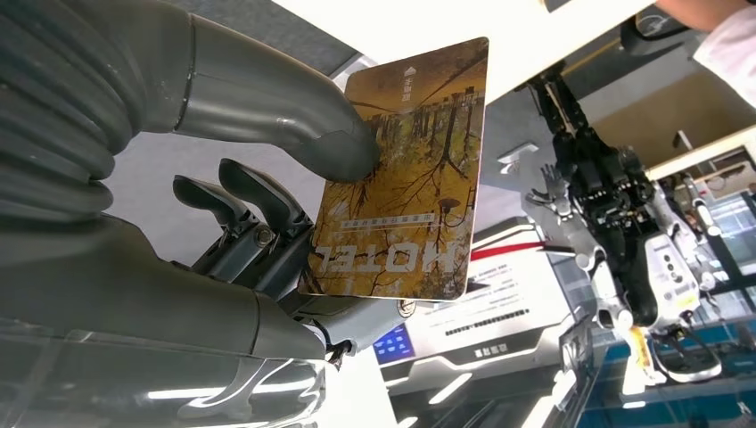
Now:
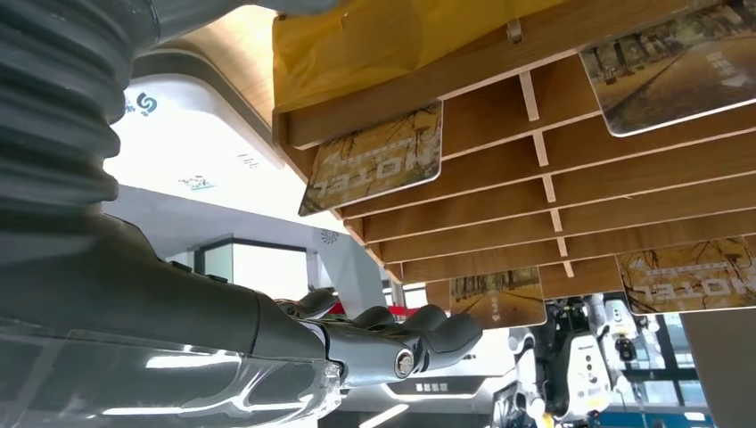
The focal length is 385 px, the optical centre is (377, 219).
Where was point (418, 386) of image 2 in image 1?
[477, 352]
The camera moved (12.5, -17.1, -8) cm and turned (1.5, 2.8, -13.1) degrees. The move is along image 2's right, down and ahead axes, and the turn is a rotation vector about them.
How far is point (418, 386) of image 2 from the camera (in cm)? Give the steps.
In image 1: (477, 352)
Lens distortion: small
Corrected for the turn = (477, 352) rotated by (-1.5, -2.8, 13.1) degrees = (424, 379)
Disparity in y = 379 − 386 = -7 px, too small to triangulate
Estimated depth ≈ 812.6 cm
